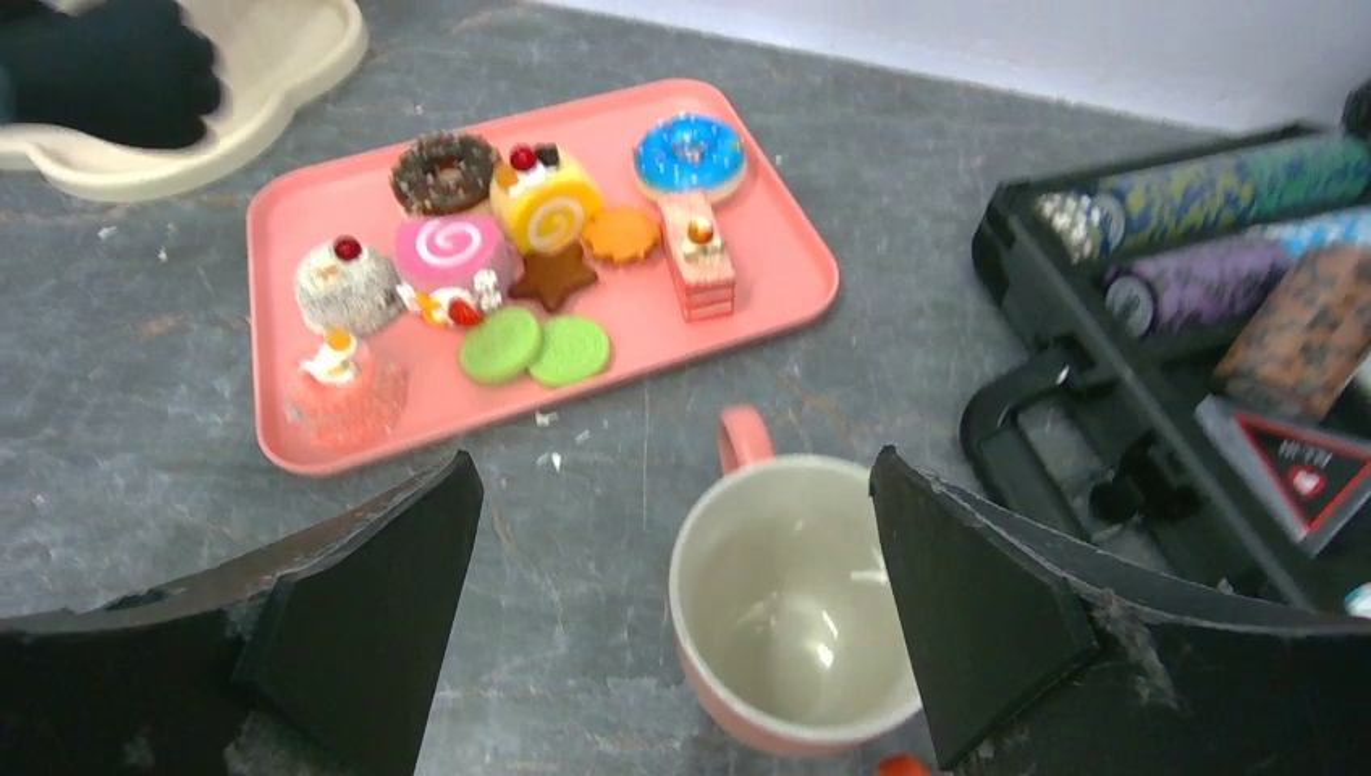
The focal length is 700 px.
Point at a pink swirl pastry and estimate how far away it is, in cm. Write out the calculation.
Pixel: (450, 246)
Edges: (393, 257), (507, 249)
Size in pixels = sqrt((507 - 393)**2 + (257 - 249)**2) = 114 px
Real size ~ 5.8 cm
Distance from the camera = focal length * real size / size in pixels = 700 * 5.8 / 114 = 35.6 cm
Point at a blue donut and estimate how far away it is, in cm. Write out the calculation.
Pixel: (687, 154)
Edges: (633, 157), (741, 148)
Size in pixels = sqrt((741 - 633)**2 + (157 - 148)**2) = 108 px
Real size ~ 6.4 cm
Distance from the camera = focal length * real size / size in pixels = 700 * 6.4 / 108 = 41.5 cm
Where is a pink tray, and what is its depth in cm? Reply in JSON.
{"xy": [320, 202], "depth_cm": 43.2}
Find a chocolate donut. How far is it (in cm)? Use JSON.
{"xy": [445, 168], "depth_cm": 41.7}
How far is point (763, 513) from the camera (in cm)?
23.6
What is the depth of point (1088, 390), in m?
0.304
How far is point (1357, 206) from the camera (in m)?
0.353
